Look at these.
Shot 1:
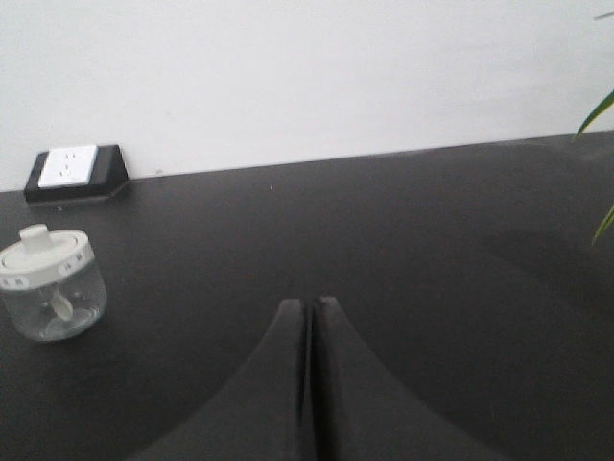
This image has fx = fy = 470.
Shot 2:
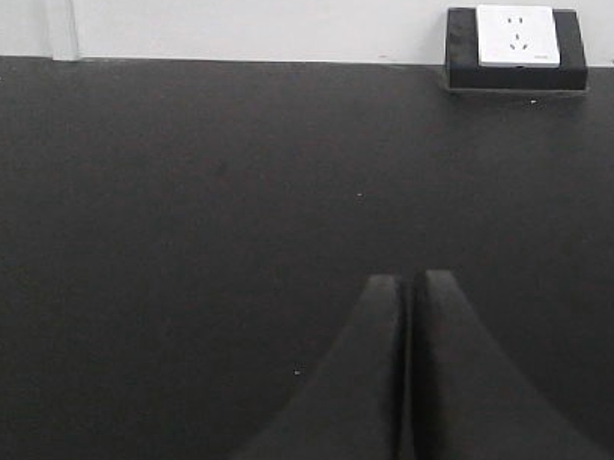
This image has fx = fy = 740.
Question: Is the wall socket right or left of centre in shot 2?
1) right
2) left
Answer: 1

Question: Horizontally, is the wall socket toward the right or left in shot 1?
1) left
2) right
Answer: 1

